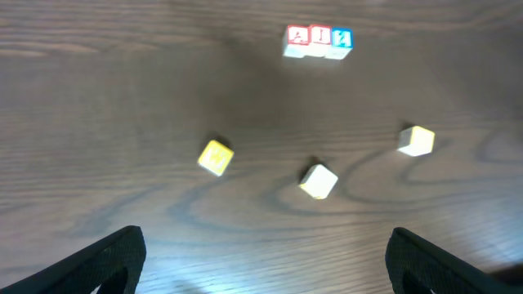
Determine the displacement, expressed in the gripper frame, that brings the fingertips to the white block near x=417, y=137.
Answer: right 21 cm / down 7 cm / forward 25 cm
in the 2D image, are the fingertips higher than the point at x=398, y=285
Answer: yes
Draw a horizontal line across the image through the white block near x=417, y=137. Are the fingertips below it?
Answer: yes
